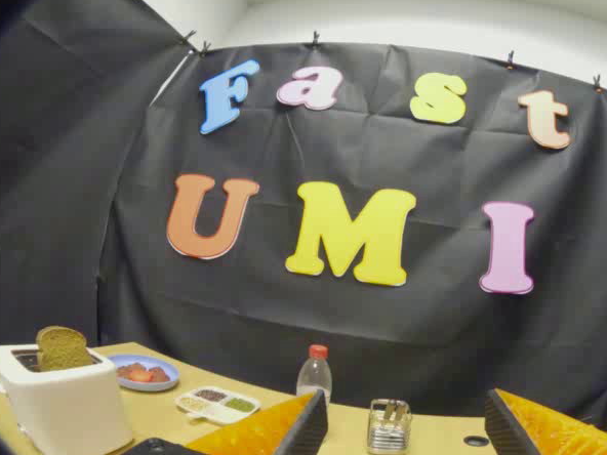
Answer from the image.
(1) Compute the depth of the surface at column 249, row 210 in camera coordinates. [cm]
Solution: 107.5 cm
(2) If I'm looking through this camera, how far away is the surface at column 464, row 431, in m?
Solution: 0.487 m
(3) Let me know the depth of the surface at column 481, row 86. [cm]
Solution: 98.5 cm
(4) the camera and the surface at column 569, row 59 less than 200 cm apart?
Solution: yep
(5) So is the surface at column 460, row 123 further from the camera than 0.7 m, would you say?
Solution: yep
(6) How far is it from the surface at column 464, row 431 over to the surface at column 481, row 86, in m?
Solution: 1.250 m
